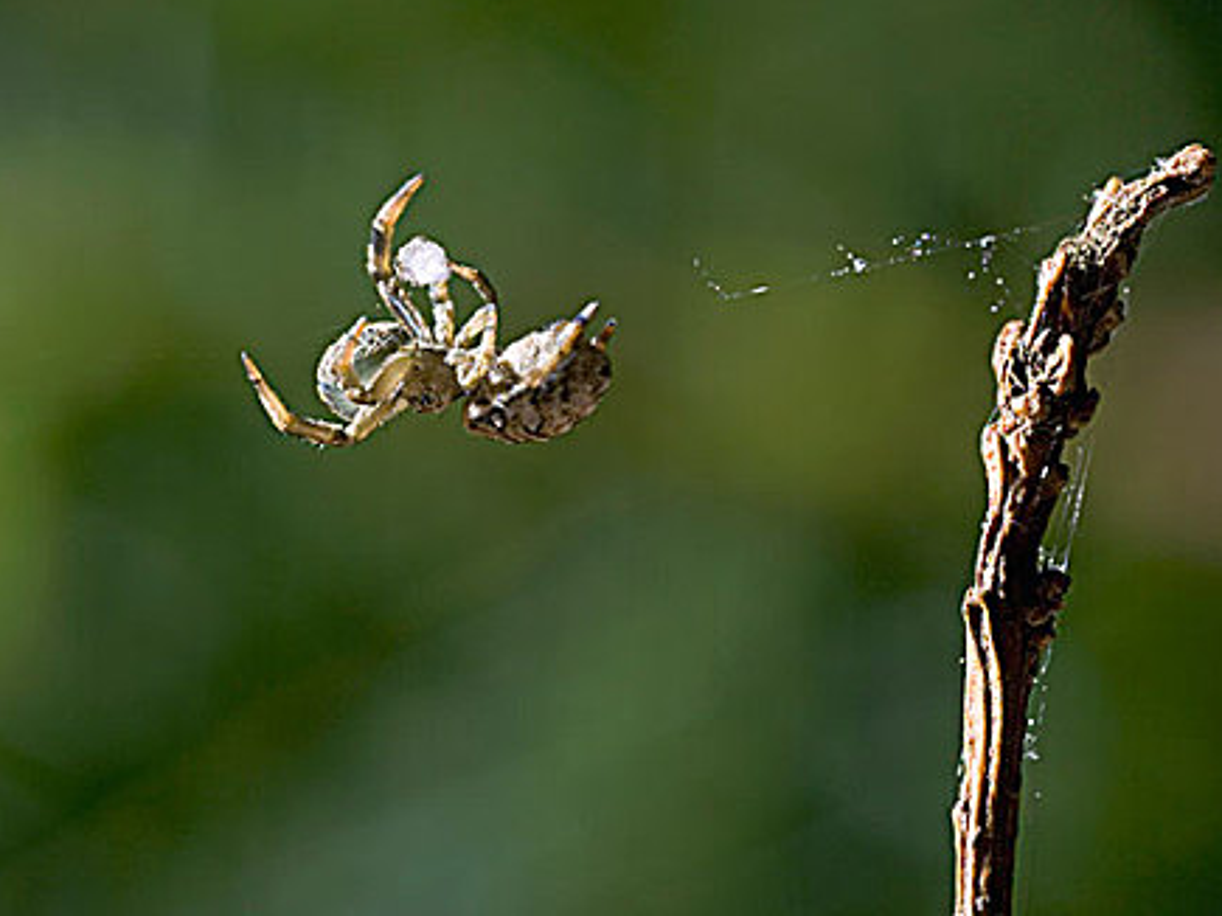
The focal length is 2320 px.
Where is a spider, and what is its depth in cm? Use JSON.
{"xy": [445, 355], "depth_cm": 7.7}
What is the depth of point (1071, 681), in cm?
10.3
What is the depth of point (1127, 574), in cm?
10.2
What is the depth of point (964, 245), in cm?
10.1
